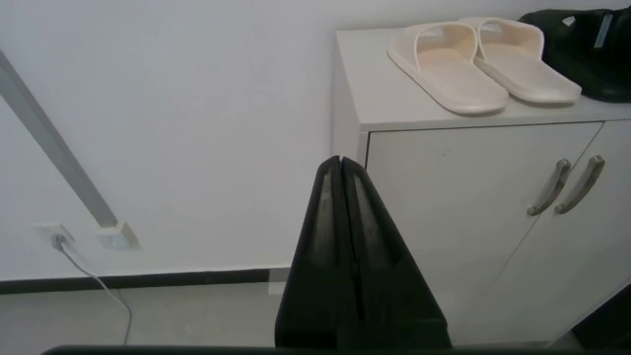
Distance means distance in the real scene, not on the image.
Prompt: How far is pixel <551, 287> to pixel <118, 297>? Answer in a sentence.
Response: Pixel <551, 287> and pixel <118, 297> are 115 centimetres apart.

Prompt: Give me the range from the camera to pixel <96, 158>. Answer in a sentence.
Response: Relative to the camera, pixel <96, 158> sits at a depth of 70 centimetres.

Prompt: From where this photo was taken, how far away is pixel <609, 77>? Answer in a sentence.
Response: The estimated depth of pixel <609, 77> from the camera is 36 centimetres.

